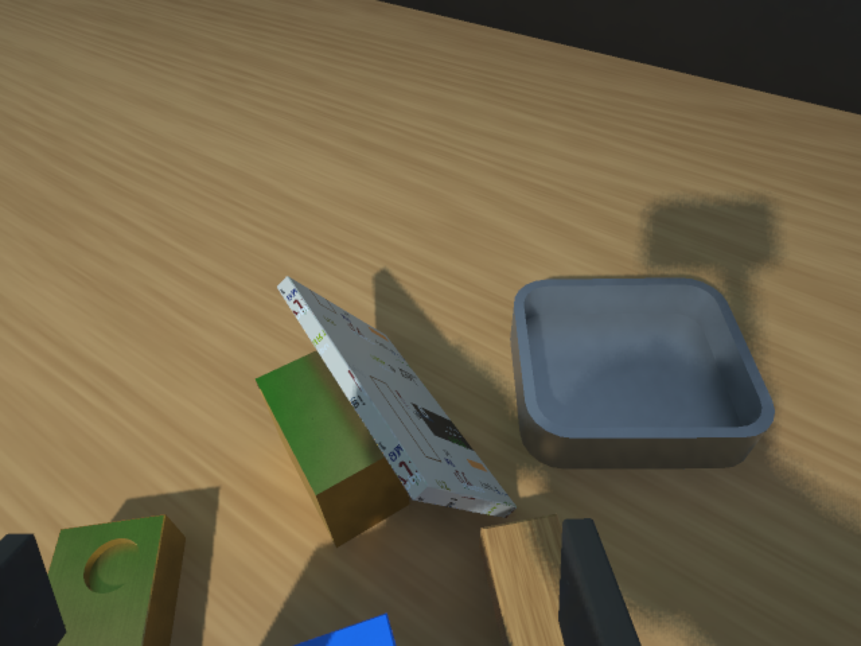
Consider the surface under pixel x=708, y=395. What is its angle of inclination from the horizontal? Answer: around 0°
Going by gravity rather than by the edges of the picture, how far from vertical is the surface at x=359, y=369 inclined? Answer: around 33°
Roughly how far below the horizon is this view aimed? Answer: around 48°
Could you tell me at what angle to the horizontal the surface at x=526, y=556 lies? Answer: around 0°
